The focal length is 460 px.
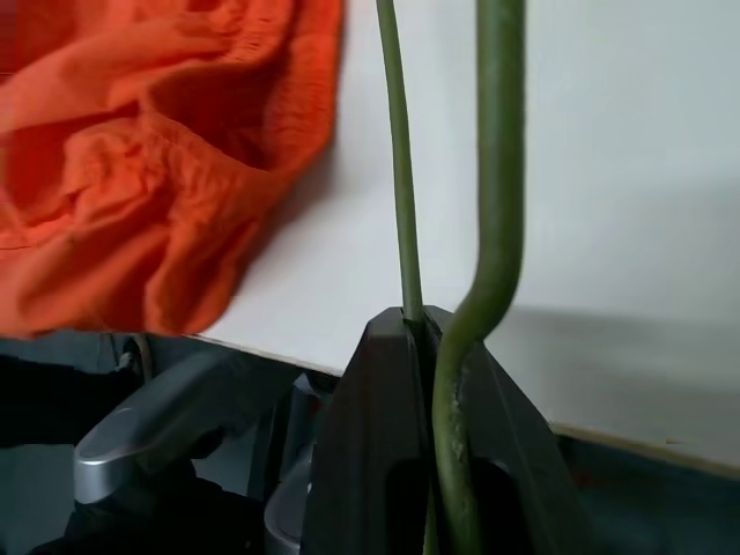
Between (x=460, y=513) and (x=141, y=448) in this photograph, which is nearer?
(x=460, y=513)

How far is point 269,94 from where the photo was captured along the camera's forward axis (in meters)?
0.183

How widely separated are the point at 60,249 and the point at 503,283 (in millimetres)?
183

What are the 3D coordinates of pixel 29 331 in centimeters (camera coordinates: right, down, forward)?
(-14.2, 2.3, 19.1)

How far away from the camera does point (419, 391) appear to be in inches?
2.61

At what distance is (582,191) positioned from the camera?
12.6cm

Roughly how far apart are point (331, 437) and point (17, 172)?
21.6cm

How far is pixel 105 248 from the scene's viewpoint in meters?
0.181

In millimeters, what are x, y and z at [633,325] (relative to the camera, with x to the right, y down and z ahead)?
(70, 13, 118)

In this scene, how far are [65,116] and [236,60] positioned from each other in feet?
0.237

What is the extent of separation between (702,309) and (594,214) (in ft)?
0.114

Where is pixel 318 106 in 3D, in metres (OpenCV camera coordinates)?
(-0.018, -0.067, 0.179)

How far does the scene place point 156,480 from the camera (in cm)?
39.9

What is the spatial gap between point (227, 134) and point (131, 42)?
4.9cm

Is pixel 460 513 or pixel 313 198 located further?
pixel 313 198

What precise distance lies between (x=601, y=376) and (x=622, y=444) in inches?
0.69

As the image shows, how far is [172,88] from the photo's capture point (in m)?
0.162

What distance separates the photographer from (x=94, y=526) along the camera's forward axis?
32.6 centimetres

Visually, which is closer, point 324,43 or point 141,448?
point 324,43

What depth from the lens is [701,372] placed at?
0.110 metres

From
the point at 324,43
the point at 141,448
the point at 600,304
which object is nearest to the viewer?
the point at 600,304

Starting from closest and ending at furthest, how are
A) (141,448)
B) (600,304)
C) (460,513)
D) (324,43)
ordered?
1. (460,513)
2. (600,304)
3. (324,43)
4. (141,448)

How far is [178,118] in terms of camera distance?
6.50 inches
